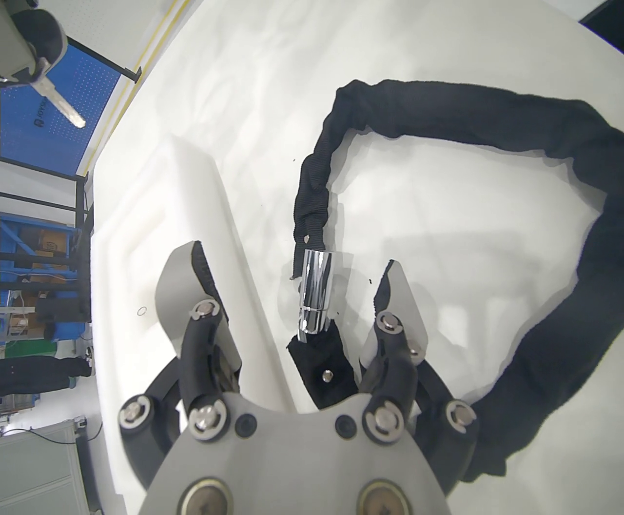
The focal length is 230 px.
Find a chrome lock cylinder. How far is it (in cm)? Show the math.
Position in the image: (315, 293)
Edge pixels: (310, 334), (319, 251)
Size in pixels = √((319 − 310)² + (334 − 251)²) = 83 px
Real size ≈ 4.9 cm
Distance from the camera = focal length × real size ÷ size in pixels = 230 × 4.9 ÷ 83 = 13.6 cm
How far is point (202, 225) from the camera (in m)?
0.198
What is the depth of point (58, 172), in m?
2.601
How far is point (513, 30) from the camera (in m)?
0.121
